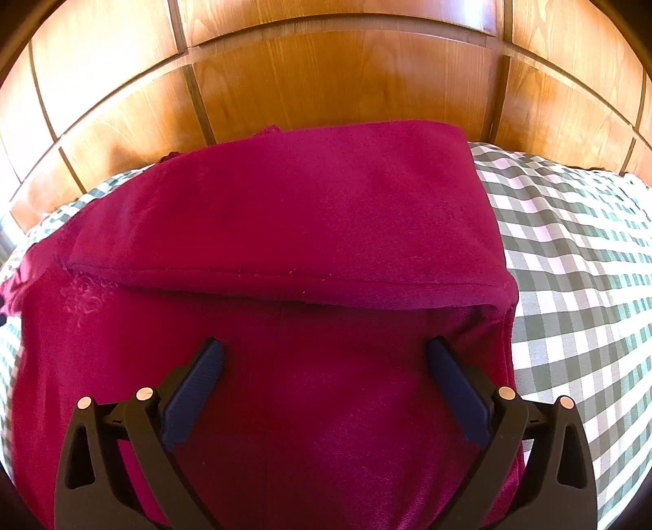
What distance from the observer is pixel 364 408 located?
0.091m

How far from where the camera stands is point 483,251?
0.097 metres

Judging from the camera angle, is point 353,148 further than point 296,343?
Yes

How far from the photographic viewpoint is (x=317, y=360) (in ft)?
0.337

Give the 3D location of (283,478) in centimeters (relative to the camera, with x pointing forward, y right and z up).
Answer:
(7.7, -1.8, -8.3)

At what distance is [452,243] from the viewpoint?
10.0 cm

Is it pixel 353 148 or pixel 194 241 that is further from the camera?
pixel 353 148

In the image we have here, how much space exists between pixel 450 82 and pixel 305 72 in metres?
0.171

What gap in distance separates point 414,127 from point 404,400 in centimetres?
17.9

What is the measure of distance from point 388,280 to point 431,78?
27.7cm

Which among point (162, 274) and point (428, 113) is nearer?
point (162, 274)

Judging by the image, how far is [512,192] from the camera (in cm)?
16.2

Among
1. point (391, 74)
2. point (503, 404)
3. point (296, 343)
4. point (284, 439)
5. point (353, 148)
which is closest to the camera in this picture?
point (503, 404)

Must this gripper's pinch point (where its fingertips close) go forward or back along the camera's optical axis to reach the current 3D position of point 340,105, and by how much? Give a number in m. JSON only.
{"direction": "forward", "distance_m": 0.127}

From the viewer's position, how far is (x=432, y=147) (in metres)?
0.144

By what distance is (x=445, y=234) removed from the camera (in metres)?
0.104

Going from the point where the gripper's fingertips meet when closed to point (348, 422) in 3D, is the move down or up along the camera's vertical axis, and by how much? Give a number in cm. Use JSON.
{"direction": "down", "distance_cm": 2.3}

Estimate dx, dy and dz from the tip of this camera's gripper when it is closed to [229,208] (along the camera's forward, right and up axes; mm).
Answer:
(2, -55, 73)

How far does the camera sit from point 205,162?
0.518ft

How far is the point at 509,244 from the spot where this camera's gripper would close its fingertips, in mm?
129

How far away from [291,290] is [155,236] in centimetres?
10.1

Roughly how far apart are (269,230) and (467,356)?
0.111m

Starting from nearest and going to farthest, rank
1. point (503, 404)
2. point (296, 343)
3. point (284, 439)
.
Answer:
point (503, 404) < point (284, 439) < point (296, 343)

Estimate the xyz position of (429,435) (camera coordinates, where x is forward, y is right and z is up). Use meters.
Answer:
(0.083, 0.043, -0.067)

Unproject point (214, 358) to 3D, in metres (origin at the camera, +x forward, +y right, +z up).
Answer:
(0.098, -0.049, -0.037)

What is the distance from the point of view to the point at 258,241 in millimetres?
115

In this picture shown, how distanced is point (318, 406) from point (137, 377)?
101mm
